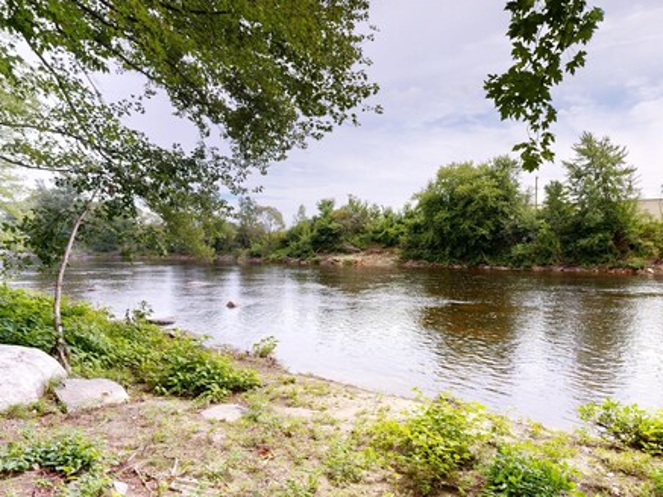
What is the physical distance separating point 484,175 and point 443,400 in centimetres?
3878

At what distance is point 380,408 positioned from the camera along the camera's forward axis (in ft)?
18.1

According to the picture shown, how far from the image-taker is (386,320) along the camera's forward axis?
13.8 metres

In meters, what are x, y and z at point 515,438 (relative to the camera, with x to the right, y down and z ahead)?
(2.12, 2.19, 4.23)

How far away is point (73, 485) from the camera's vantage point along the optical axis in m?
2.80

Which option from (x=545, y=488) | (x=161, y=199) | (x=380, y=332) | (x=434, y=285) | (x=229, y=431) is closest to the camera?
(x=545, y=488)

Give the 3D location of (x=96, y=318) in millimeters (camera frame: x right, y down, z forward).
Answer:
(-4855, 1506, 9147)

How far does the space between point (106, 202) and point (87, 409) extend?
325 cm

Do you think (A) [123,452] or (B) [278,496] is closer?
(B) [278,496]

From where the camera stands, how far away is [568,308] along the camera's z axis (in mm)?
14439

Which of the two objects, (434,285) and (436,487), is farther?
(434,285)

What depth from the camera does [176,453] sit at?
351cm

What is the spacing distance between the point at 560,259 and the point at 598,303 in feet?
65.3

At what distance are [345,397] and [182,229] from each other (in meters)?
4.12

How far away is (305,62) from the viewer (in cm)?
650

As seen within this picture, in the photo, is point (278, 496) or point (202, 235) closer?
point (278, 496)

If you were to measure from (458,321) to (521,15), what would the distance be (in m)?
11.8

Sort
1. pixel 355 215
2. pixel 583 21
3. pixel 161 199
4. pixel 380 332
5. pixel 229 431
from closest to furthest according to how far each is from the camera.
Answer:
pixel 583 21, pixel 229 431, pixel 161 199, pixel 380 332, pixel 355 215

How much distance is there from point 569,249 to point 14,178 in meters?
36.3

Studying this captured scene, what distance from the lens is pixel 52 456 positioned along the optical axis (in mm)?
3202

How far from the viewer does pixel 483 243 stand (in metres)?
38.8

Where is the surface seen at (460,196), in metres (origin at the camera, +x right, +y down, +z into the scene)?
(13.65, -5.45, 39.68)

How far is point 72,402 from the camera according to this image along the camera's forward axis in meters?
4.76
